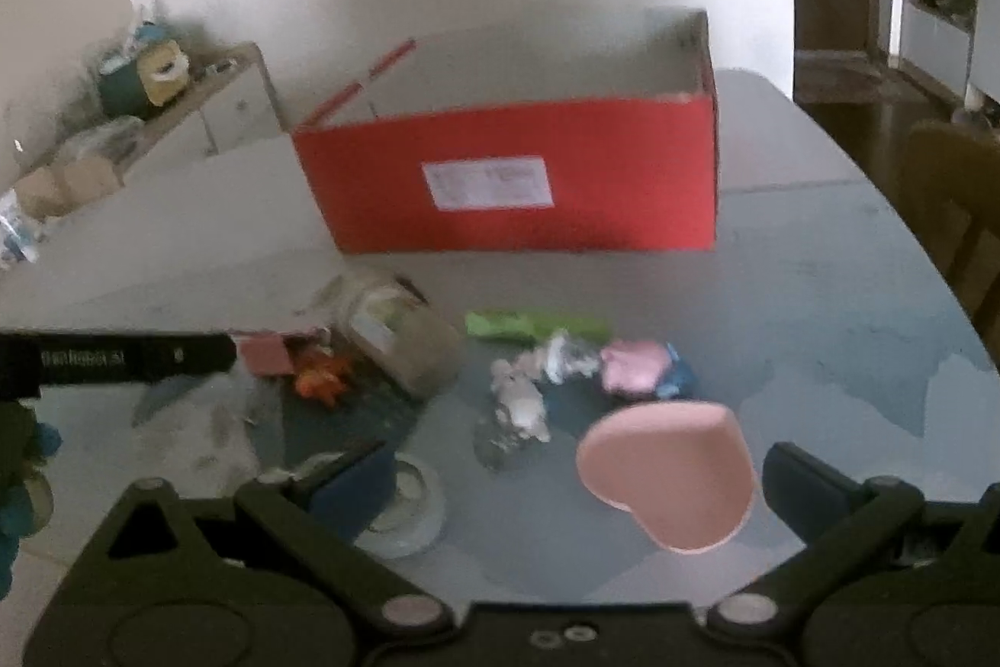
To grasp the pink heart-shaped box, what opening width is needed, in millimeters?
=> 60 millimetres
